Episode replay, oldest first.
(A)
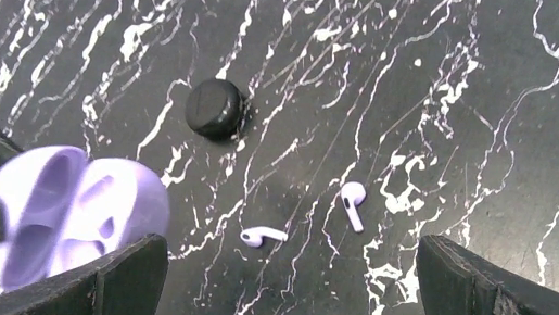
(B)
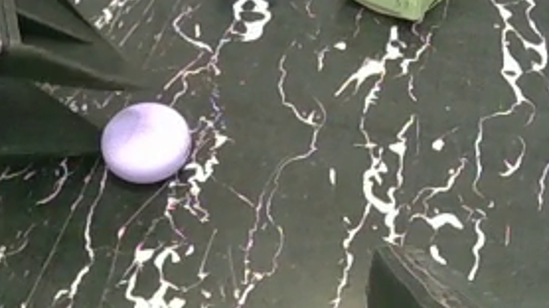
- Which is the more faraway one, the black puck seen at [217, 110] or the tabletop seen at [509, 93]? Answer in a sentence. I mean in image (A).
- The black puck is deeper.
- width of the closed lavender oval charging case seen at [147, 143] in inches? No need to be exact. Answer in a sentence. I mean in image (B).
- I'd say 2 in.
